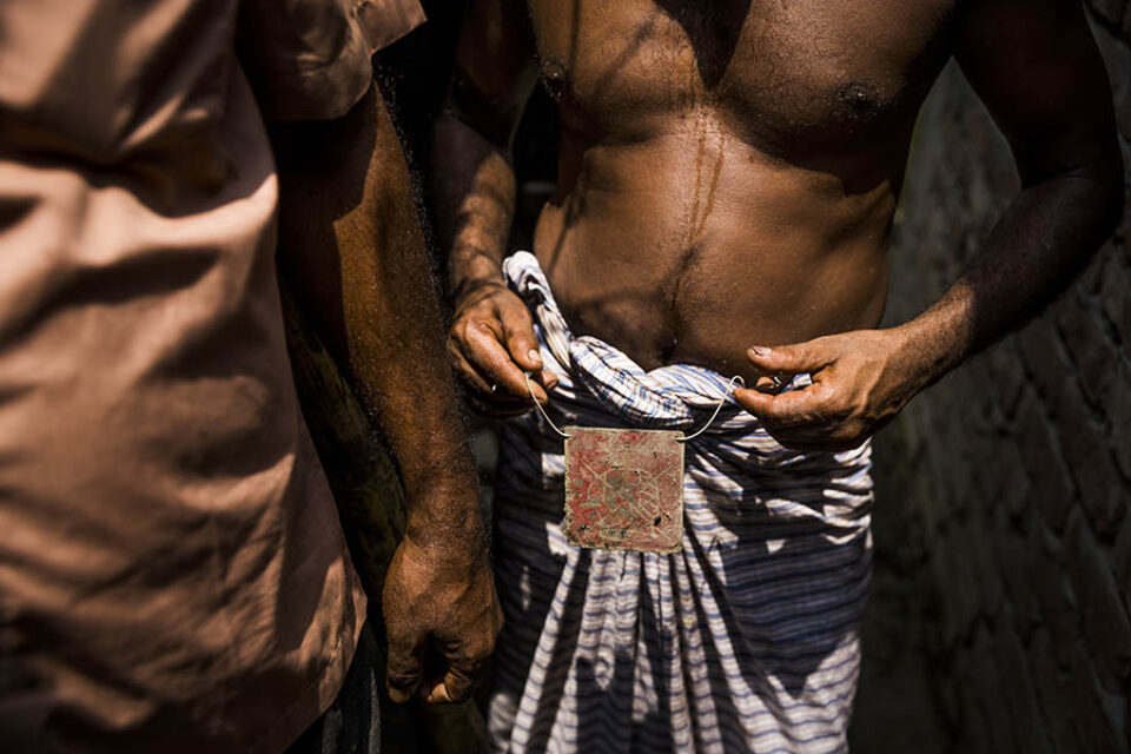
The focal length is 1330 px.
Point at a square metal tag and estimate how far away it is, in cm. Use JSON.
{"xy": [624, 489], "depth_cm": 107.0}
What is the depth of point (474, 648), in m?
1.045
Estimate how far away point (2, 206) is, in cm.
71.4
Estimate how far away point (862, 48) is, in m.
1.079
